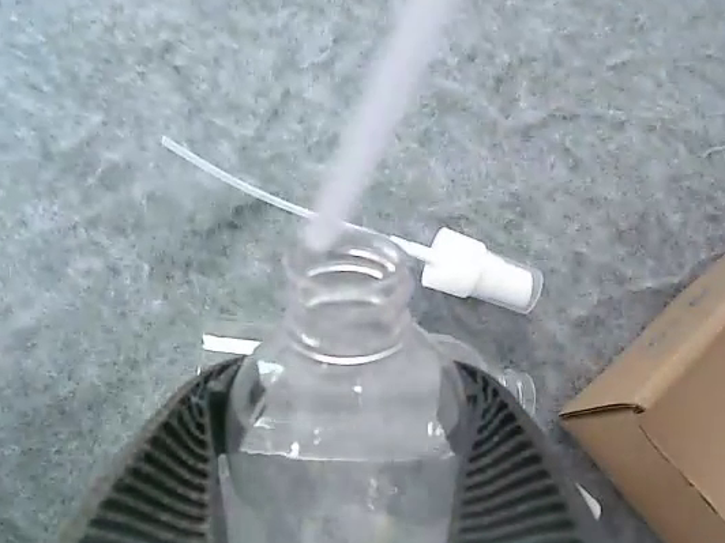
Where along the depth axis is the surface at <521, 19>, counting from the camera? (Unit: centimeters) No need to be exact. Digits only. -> 29
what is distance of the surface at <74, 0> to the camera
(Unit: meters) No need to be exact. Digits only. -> 0.26
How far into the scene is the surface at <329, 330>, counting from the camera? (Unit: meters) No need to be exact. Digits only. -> 0.12
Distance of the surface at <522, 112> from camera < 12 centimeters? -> no
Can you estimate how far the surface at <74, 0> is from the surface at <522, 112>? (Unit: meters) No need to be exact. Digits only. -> 0.20
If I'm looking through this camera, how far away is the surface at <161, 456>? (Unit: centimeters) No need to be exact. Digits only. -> 10
